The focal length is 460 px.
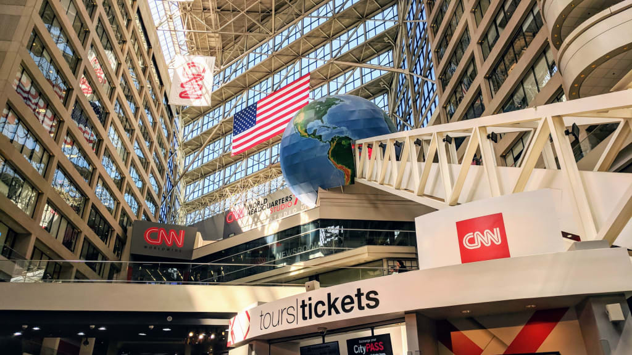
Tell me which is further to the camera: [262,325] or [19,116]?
[19,116]

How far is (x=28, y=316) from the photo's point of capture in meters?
15.6

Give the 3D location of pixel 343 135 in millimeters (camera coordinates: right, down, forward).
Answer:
(1276, -1964, 21375)

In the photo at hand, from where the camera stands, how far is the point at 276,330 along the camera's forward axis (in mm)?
9938

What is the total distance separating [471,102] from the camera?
90.9ft

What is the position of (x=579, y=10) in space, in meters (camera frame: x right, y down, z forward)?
(8.72, -5.53, 15.25)

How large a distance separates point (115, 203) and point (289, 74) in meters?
25.8

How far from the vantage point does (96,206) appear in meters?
33.1

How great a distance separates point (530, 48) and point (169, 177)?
152 feet

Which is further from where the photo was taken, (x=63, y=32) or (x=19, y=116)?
(x=63, y=32)

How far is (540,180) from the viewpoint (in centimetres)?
1076

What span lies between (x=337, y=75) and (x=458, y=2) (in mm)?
23328

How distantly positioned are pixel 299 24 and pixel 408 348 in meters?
49.3

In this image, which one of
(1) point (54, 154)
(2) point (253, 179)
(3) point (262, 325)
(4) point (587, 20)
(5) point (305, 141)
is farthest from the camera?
(2) point (253, 179)

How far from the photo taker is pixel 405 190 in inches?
662

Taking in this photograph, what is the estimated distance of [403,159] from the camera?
1588 cm

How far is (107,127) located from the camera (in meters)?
34.5

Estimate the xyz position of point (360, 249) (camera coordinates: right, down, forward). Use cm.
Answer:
(211, 342, 2172)

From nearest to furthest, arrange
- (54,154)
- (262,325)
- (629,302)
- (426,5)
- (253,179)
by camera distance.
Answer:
(629,302)
(262,325)
(54,154)
(426,5)
(253,179)

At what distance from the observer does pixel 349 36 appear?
49.5 m

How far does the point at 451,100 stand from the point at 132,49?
27.2 metres

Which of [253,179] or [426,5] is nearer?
[426,5]

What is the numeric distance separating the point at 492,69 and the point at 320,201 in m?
11.8
